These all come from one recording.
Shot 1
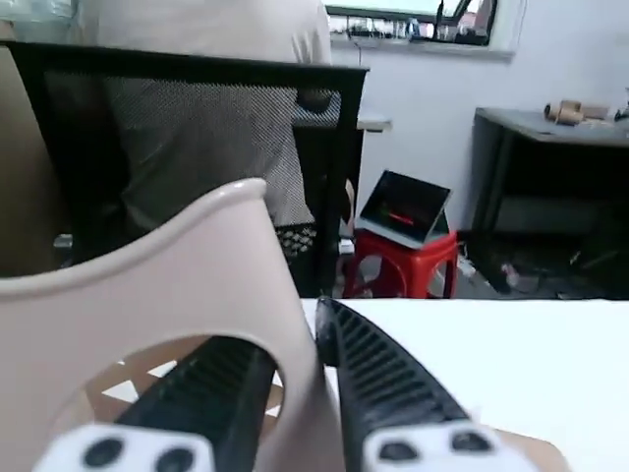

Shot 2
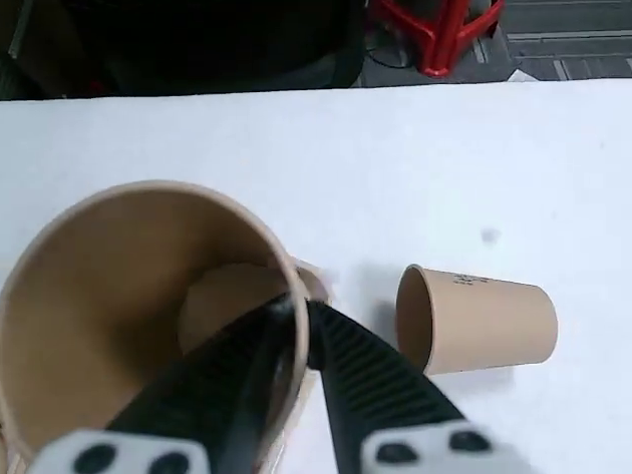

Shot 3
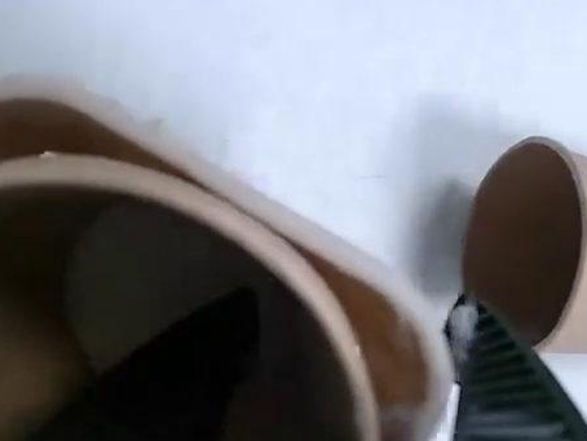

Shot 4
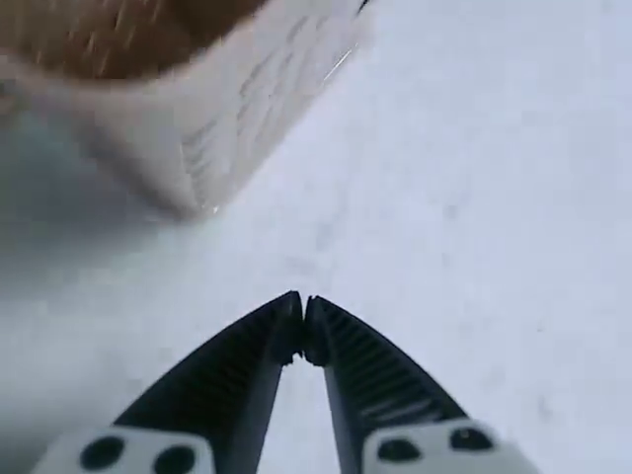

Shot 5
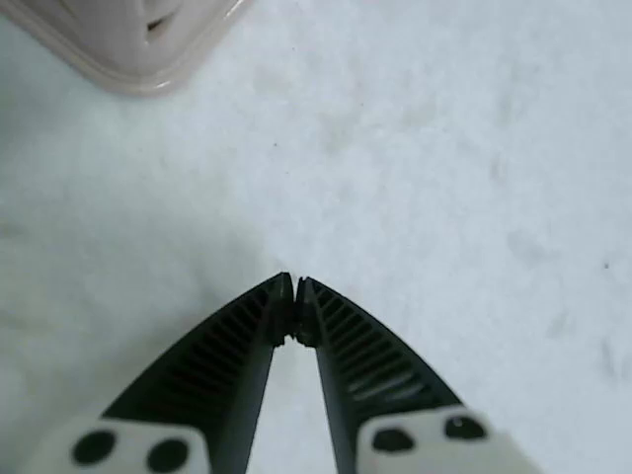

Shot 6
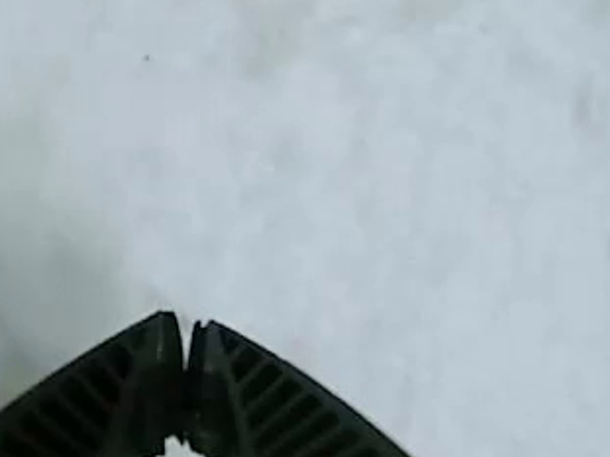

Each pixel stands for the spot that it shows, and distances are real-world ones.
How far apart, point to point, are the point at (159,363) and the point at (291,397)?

approximately 0.02 m

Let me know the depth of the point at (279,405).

approximately 0.12 m

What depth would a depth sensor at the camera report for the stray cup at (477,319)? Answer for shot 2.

approximately 0.27 m

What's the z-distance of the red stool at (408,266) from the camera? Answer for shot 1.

approximately 1.26 m

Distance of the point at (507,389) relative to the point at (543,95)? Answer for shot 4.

approximately 0.17 m

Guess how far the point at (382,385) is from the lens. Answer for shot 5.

approximately 0.09 m

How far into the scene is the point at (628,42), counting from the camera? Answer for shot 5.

approximately 0.24 m

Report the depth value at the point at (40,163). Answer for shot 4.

approximately 0.20 m

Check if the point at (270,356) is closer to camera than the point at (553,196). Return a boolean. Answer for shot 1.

true

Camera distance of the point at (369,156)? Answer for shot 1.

approximately 1.96 m

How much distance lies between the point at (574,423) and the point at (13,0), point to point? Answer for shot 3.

approximately 0.24 m

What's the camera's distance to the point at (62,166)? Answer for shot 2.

approximately 0.38 m

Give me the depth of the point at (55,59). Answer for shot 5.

approximately 0.16 m

